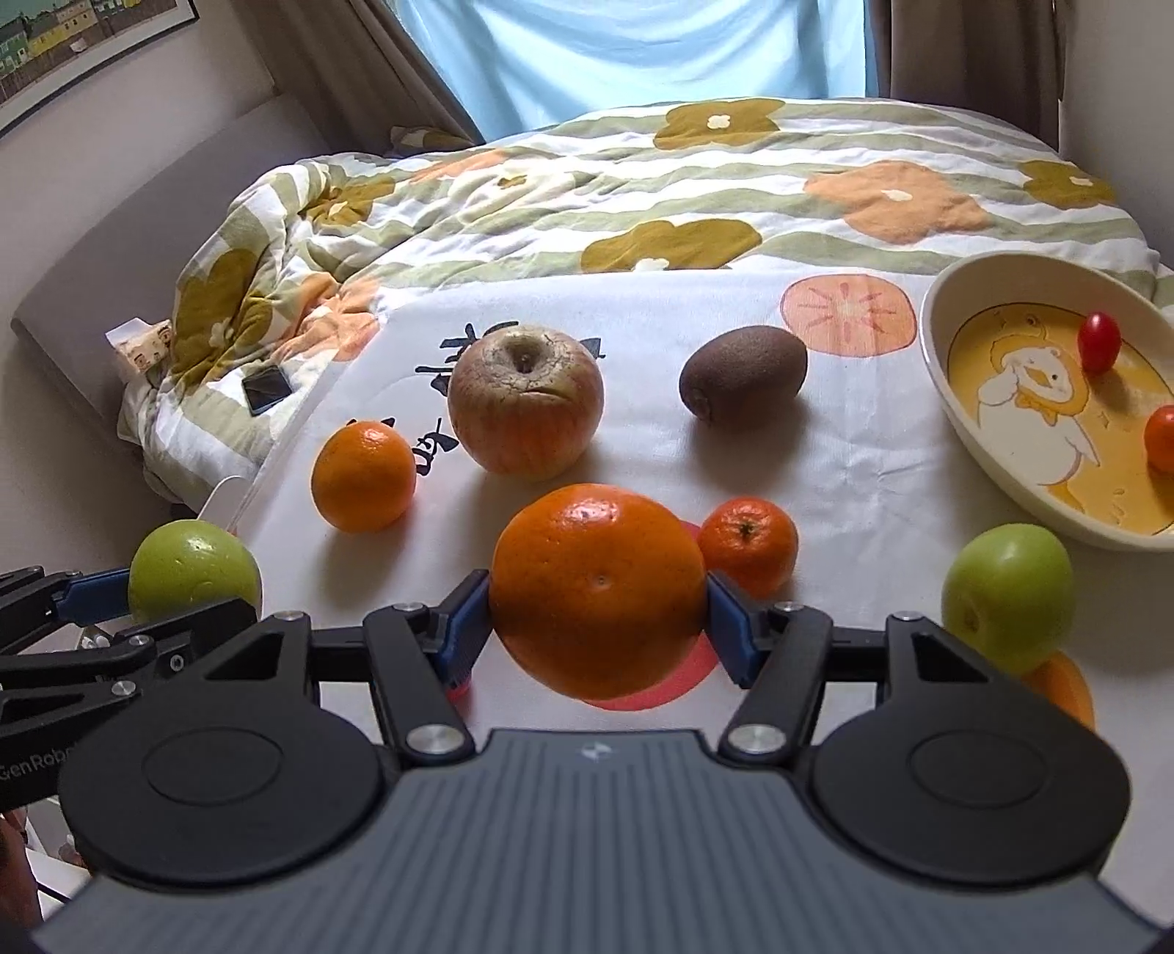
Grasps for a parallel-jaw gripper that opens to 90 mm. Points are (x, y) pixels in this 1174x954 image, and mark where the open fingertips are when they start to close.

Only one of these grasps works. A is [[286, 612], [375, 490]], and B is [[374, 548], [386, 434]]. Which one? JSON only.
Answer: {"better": "B", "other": "finger_hits_object"}

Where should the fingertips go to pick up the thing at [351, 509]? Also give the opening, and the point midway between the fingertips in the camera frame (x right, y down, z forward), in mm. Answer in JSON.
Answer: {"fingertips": [[319, 527], [429, 451]], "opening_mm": 75, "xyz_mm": [-117, 21, 275]}

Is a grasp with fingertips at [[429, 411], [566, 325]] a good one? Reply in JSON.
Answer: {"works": false, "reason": "slips"}

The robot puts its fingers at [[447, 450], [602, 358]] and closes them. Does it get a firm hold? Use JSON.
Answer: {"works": true}

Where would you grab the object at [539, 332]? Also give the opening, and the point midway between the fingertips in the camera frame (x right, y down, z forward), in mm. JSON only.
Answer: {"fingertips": [[445, 452], [617, 370]], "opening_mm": 90, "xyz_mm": [-29, -19, 255]}

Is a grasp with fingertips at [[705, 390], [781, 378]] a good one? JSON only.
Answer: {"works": false, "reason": "too_narrow"}

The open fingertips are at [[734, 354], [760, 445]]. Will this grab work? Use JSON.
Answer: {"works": true}

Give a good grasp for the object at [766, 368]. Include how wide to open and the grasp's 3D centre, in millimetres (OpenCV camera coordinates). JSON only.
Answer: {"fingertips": [[670, 393], [822, 404]], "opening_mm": 76, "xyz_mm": [74, -26, 259]}

